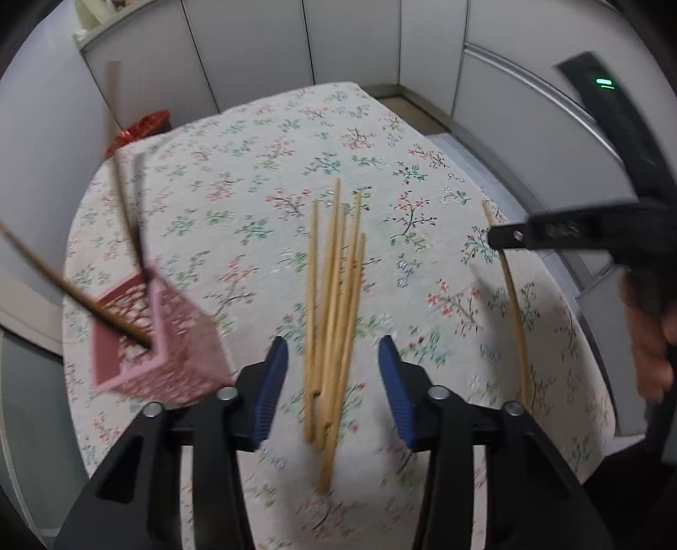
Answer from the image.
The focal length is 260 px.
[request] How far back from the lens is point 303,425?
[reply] 18.3 cm
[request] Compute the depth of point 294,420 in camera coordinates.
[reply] 18.6 cm
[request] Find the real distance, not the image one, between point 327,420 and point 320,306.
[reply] 9.7 cm
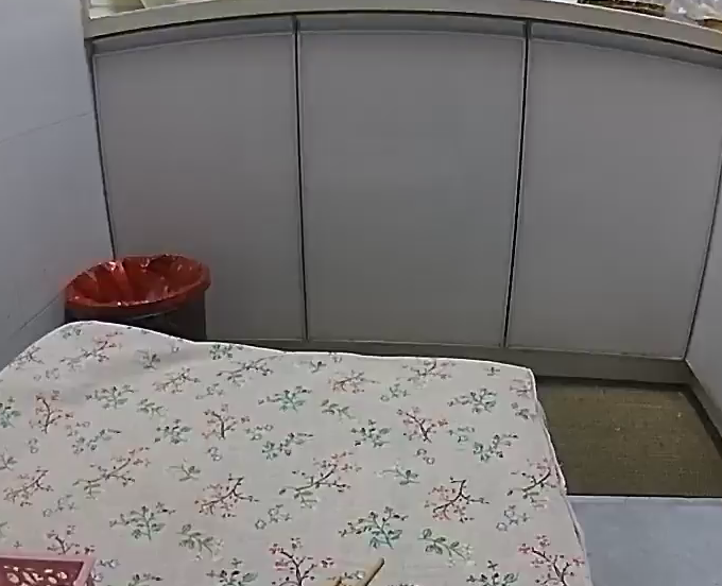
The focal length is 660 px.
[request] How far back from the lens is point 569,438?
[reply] 117.2 cm
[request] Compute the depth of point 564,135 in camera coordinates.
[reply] 115.4 cm
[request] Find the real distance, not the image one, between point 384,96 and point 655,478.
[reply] 83.8 cm
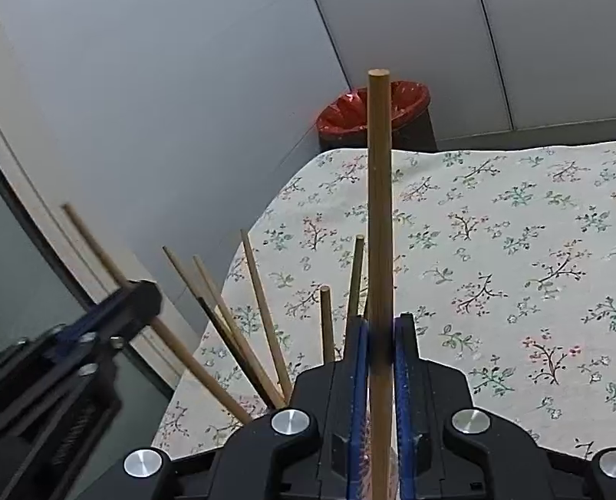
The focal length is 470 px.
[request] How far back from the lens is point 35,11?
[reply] 50.1 cm
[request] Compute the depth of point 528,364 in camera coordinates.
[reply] 37.1 cm
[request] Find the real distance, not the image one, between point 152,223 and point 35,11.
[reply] 35.9 cm
